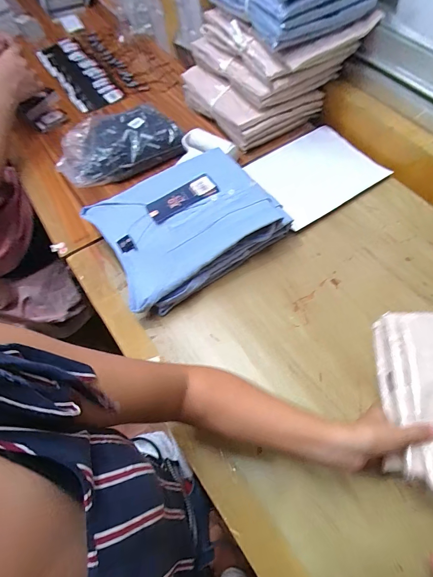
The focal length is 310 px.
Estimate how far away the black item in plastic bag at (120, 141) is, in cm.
65.9
